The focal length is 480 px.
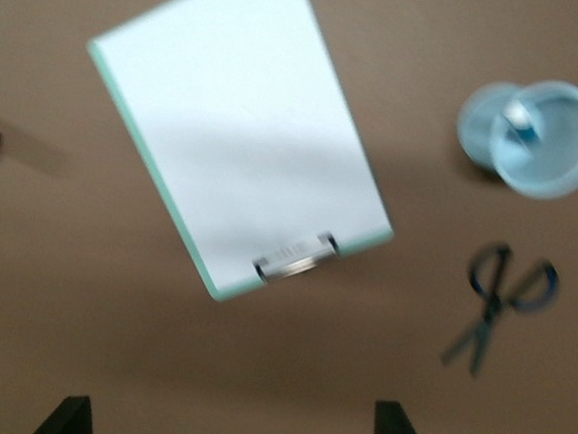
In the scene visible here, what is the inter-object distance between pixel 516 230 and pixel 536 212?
28 mm

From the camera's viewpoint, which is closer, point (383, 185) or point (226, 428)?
point (383, 185)

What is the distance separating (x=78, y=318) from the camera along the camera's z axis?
0.58 metres

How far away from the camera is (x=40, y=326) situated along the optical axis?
58.1 centimetres

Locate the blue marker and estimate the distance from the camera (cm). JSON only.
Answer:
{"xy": [516, 122], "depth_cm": 39.4}

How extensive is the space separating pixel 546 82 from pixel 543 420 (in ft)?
1.33

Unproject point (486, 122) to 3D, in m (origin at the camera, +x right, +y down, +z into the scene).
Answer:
(0.177, -0.084, 0.441)

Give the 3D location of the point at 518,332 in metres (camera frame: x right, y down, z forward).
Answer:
(0.269, 0.136, 0.567)

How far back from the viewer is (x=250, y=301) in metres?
0.56

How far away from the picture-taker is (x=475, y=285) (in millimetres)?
551

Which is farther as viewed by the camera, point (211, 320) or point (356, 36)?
point (211, 320)

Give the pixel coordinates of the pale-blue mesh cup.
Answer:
(535,138)

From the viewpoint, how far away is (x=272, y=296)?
563 mm

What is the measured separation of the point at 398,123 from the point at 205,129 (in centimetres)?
20.2

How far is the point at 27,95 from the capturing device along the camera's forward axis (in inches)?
19.99

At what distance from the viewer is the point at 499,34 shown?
1.590 feet

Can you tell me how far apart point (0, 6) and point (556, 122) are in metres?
0.56

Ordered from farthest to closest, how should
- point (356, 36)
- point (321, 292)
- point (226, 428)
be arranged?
point (226, 428) > point (321, 292) > point (356, 36)

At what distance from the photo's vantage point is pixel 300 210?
53.2cm
